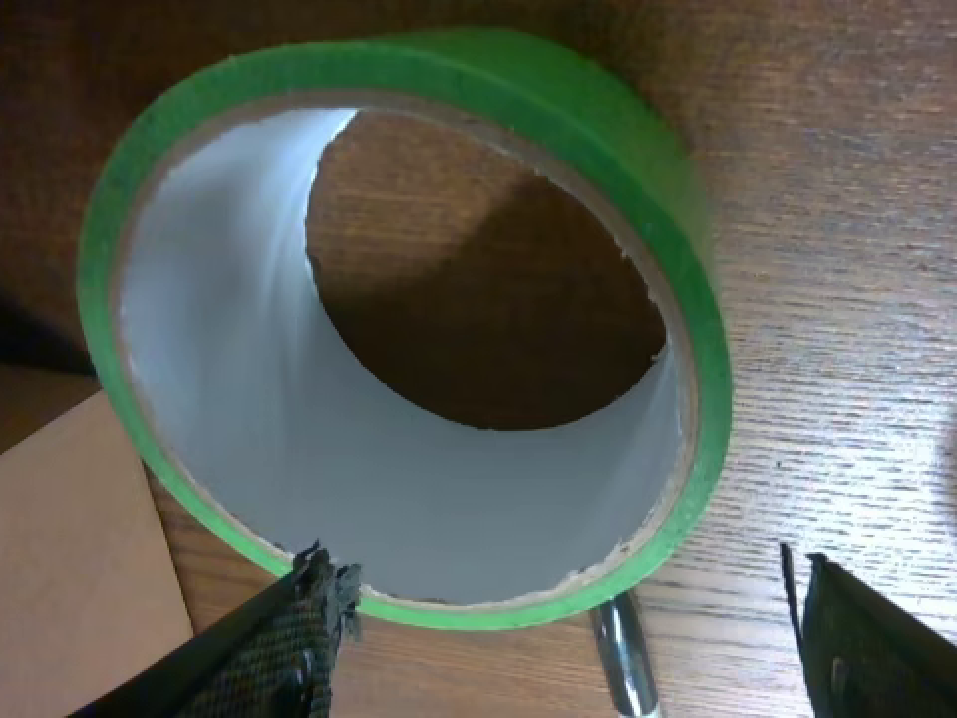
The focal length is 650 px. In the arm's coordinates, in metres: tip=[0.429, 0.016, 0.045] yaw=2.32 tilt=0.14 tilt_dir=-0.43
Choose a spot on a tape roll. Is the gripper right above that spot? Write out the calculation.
Tape roll: at (505, 527)
Going straight down, the gripper lands at: (578, 552)
Error right in the image ~ -0.015 m
Error up in the image ~ -0.009 m (measured in the arm's xy plane; from this camera angle, the point appears above the landing spot)
Image right, in the arm's axes = (cos(yaw), sin(yaw)) = (cos(2.32), sin(2.32)) = (-0.681, 0.732)
Image up, in the arm's axes = (-sin(yaw), cos(yaw)) = (-0.732, -0.681)
Move = error right * image right + error up * image up = -0.015 * (-0.681, 0.732) + (-0.009) * (-0.732, -0.681) = (0.017, -0.005) m
Target = tip + move = (0.429, 0.016) + (0.017, -0.005) = (0.446, 0.011) m
Length of the move = sqrt(0.017**2 + (-0.005)**2) = 0.018 m
Lined up (within 0.02 m)? 0.018 < 0.02, so yes
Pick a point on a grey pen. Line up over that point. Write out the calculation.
Grey pen: at (615, 619)
Going straight down, the gripper lands at: (578, 552)
Error right in the image ~ 0.004 m
Error up in the image ~ -0.060 m
Image right, in the arm's axes = (cos(yaw), sin(yaw)) = (cos(2.32), sin(2.32)) = (-0.681, 0.732)
Image up, in the arm's axes = (-sin(yaw), cos(yaw)) = (-0.732, -0.681)
Move = error right * image right + error up * image up = 0.004 * (-0.681, 0.732) + (-0.060) * (-0.732, -0.681) = (0.041, 0.044) m
Target = tip + move = (0.429, 0.016) + (0.041, 0.044) = (0.470, 0.060) m
Length of the move = sqrt(0.041**2 + 0.044**2) = 0.060 m
Already lined up (within 0.02 m)? 0.060 >= 0.02, so no
